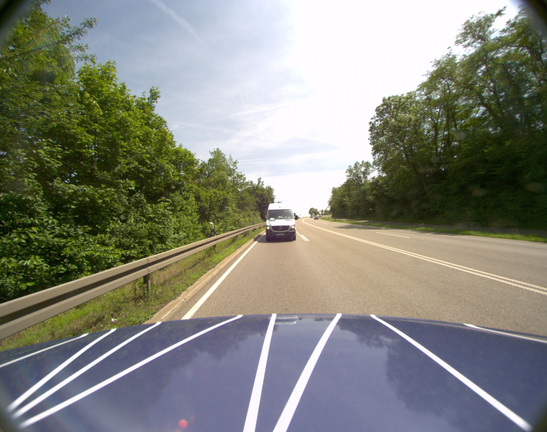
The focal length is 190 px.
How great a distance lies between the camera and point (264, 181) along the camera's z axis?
41988 millimetres

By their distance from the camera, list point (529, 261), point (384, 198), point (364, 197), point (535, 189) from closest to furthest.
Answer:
point (529, 261) → point (535, 189) → point (384, 198) → point (364, 197)

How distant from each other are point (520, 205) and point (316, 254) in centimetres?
2000

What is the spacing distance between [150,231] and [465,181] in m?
27.0

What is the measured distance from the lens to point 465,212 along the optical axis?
21252 millimetres

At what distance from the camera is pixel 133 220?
626 centimetres

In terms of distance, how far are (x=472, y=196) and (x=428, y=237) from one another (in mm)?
13484

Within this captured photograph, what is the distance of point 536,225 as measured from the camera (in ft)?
48.8

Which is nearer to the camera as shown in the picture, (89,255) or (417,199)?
(89,255)

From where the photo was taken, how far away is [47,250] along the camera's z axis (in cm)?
382

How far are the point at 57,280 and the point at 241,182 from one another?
795 inches

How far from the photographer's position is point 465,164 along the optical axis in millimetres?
18213

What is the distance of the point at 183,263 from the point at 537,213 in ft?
81.2

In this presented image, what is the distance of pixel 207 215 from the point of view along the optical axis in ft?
43.2

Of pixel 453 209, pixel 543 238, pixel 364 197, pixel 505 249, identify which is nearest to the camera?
pixel 505 249

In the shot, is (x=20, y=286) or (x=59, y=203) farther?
(x=59, y=203)

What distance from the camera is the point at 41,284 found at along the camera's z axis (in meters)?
3.80

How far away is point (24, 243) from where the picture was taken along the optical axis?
4.03 m

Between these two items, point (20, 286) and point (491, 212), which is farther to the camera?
point (491, 212)

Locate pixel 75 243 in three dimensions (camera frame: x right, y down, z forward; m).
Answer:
(-5.45, 0.70, 5.27)

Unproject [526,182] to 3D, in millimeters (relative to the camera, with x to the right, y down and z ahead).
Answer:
(20487, -2871, 15599)

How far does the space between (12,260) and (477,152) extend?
97.9ft

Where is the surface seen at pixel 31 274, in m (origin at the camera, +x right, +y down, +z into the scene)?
(-4.70, 1.10, 3.71)
